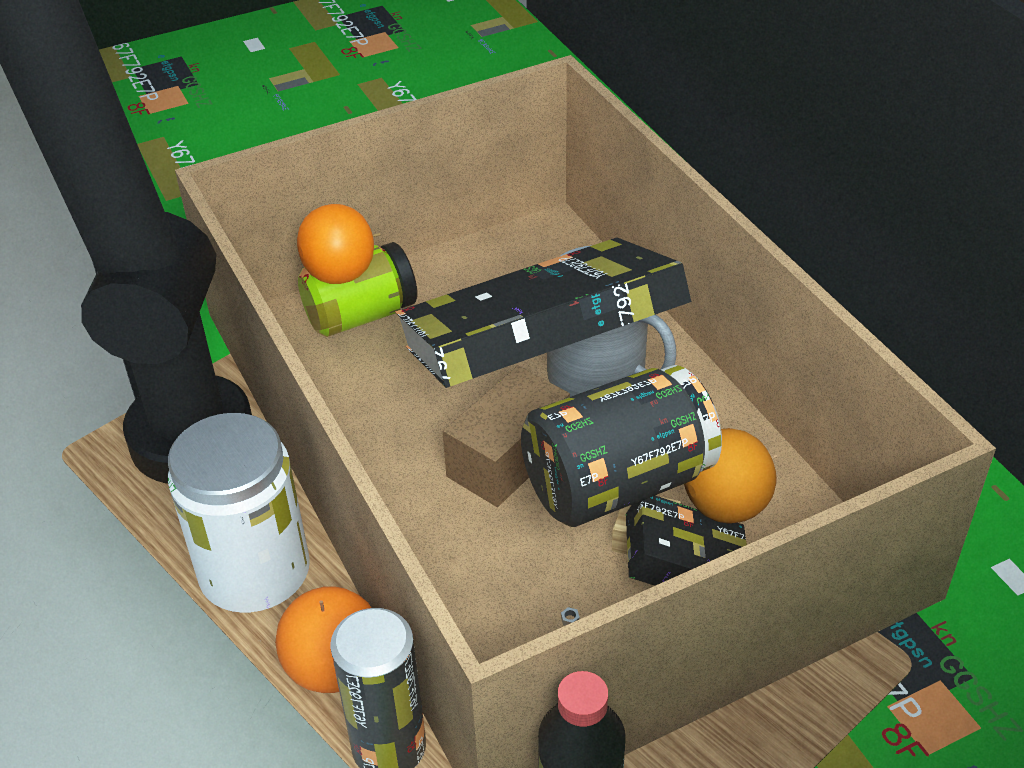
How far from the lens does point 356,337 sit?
1253mm

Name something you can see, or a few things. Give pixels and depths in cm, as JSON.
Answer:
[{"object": "can", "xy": [379, 689], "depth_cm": 84.3}]

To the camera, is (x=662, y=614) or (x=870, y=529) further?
(x=870, y=529)

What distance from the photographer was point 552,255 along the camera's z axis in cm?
133.5

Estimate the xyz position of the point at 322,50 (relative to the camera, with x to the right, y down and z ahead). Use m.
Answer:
(-0.236, -0.416, 1.647)

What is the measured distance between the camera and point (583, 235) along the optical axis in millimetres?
1358

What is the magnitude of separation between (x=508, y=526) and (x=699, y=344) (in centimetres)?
27.8

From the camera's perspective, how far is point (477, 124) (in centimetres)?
128.0

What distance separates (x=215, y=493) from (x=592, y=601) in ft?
0.989

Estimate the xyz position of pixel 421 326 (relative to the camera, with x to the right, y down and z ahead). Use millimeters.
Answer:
(-70, -44, 1017)

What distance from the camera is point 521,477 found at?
1107 mm

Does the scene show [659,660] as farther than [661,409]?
No

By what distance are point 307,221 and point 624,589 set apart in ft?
1.405

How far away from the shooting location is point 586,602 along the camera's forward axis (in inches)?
40.34

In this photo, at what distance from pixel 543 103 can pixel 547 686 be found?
66.8cm

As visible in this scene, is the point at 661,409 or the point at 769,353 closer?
the point at 661,409

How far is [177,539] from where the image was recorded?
1.084 metres

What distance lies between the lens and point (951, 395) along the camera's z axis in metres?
1.308
